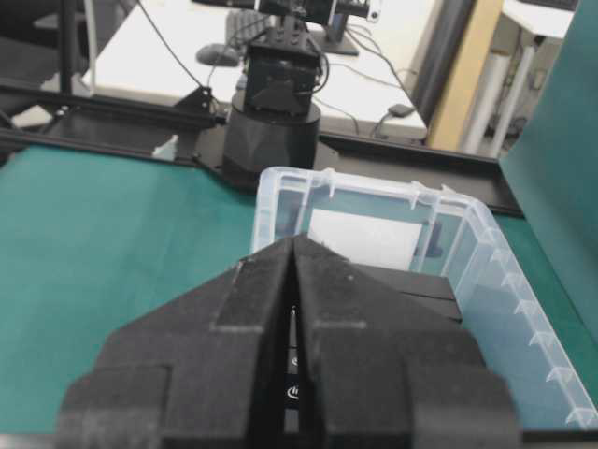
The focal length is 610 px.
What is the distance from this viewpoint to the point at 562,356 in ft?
1.200

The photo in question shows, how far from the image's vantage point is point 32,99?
3.056ft

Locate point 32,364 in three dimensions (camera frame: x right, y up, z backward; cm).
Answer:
(-20.9, -10.5, -48.2)

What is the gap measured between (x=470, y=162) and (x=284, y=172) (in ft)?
1.828

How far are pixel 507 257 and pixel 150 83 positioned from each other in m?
0.881

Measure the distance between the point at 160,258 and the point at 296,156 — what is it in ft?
0.840

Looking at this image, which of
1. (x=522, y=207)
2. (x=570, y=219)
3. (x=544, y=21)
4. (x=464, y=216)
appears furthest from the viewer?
(x=544, y=21)

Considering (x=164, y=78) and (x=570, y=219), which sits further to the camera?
(x=164, y=78)

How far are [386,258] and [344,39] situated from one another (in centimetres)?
129.3

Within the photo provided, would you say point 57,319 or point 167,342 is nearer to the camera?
point 167,342

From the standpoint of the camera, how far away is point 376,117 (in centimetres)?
123.3

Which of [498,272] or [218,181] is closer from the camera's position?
[498,272]

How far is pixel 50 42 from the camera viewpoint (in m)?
2.073

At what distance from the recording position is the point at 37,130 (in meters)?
0.876

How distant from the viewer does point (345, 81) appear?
140.1 centimetres

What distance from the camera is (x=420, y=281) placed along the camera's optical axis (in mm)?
472

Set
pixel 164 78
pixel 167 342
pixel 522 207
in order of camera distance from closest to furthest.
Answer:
pixel 167 342 → pixel 522 207 → pixel 164 78

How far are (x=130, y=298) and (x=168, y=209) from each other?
175 millimetres

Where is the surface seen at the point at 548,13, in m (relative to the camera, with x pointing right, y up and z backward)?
(1.078, 0.934, -2.589)

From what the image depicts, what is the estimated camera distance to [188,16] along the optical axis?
64.24 inches

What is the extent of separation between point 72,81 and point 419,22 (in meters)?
1.244

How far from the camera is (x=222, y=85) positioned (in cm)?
122.8

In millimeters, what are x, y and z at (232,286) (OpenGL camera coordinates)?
(-11, -9, -104)
